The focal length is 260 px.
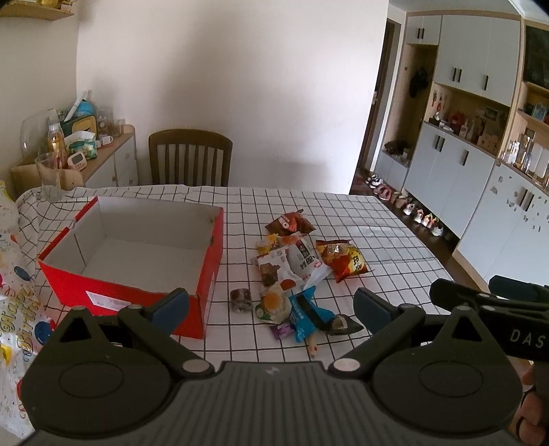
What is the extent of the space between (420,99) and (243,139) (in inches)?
99.33

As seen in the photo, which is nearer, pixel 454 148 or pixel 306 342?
pixel 306 342

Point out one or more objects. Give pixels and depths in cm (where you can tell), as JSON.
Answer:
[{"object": "checked tablecloth", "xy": [377, 233], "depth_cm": 64.4}, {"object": "snacks", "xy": [295, 271]}, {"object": "red box", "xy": [137, 285]}, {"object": "small round brown sweet", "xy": [241, 299], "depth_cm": 38.6}]

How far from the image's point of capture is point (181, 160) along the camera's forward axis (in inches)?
48.32

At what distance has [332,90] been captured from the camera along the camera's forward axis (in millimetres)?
1175

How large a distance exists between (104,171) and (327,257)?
0.836 metres

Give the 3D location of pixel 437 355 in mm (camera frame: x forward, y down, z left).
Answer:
(55, 36, -47)

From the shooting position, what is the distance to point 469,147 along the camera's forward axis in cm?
163.4

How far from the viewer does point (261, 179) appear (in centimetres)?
141.5

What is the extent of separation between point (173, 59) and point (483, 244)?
8.006 feet

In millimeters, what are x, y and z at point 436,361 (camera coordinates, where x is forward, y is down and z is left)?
(53, 36, -45)

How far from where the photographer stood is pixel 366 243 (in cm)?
59.7

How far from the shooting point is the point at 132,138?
1.077m

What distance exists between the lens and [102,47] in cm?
79.9

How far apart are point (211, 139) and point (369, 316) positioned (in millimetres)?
1175

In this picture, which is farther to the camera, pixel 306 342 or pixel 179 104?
pixel 179 104

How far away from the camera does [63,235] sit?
1.066 ft

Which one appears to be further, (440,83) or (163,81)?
(440,83)
